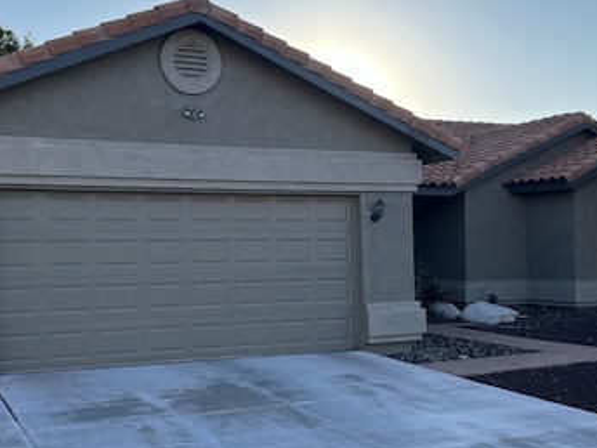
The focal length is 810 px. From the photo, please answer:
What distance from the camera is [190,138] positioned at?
432 inches

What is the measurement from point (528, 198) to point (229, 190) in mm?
11067

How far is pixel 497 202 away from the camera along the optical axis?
1983 cm

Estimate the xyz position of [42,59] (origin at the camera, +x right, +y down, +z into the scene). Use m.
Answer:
(-3.10, -1.99, 9.73)

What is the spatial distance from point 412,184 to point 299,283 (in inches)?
93.3

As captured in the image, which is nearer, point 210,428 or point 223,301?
point 210,428

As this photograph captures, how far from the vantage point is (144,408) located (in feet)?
27.3

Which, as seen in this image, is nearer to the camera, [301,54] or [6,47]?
[301,54]

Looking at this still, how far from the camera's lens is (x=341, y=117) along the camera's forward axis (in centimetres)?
1204

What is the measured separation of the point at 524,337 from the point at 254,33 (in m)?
7.69

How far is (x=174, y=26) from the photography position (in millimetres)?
10564

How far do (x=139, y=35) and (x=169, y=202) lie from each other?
2.23 metres

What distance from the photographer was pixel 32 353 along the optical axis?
10.1 meters

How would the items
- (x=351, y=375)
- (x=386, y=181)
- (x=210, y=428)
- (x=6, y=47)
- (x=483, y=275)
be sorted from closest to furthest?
(x=210, y=428) → (x=351, y=375) → (x=386, y=181) → (x=483, y=275) → (x=6, y=47)

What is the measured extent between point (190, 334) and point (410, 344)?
3.50 metres

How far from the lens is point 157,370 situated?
10370mm

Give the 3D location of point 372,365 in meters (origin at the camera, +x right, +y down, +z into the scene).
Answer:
(0.99, 1.92, 11.05)

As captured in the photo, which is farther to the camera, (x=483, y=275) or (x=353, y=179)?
(x=483, y=275)

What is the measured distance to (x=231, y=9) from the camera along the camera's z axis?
1118cm

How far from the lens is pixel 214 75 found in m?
11.1

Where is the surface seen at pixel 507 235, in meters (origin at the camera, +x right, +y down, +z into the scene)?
(5.00, 0.28, 19.88)

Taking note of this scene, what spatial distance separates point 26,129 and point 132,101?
1.42 metres

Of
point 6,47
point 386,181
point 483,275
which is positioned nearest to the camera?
point 386,181
